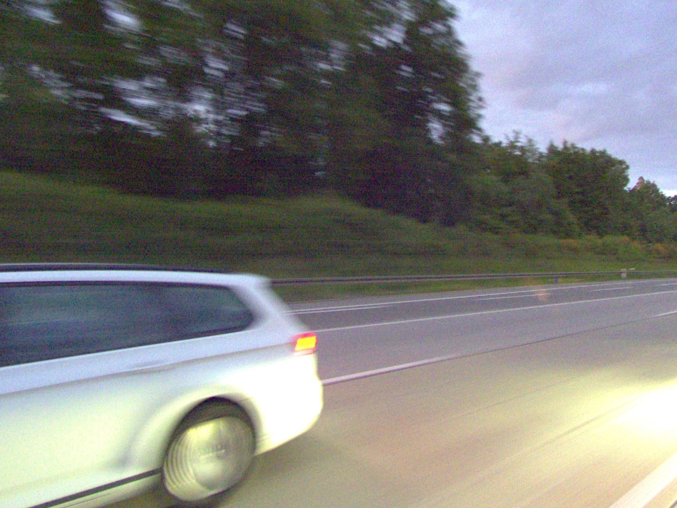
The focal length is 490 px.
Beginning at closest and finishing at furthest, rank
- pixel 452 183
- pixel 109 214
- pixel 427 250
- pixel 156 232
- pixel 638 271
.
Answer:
pixel 109 214 < pixel 156 232 < pixel 427 250 < pixel 452 183 < pixel 638 271

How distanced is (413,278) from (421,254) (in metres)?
8.60

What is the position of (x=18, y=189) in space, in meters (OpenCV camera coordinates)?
(-11.93, -2.32, 18.39)

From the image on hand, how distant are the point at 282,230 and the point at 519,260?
27601 millimetres

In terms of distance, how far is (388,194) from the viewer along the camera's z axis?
45.5 meters

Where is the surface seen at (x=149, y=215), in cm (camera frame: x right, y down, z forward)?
(-832, -164, 2174)

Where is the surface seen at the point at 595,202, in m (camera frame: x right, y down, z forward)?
(41.08, -7.86, 79.07)

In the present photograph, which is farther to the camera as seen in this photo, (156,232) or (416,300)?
(156,232)

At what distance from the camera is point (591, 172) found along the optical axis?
7947cm

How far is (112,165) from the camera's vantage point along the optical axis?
2809cm

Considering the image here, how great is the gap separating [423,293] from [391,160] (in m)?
23.0

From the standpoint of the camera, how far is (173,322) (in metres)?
4.24

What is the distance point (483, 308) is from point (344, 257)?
13.2 m

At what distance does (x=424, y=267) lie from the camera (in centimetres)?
3315

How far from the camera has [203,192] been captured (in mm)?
37999

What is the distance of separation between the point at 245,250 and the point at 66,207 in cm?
794

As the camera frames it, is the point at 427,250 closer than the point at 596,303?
No

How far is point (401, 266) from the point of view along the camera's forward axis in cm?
3114

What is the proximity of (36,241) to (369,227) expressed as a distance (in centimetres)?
1891

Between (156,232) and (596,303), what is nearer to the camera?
(596,303)

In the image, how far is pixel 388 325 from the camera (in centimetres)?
1166

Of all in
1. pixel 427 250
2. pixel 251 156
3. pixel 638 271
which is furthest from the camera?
pixel 638 271

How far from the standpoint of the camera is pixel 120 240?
19981mm
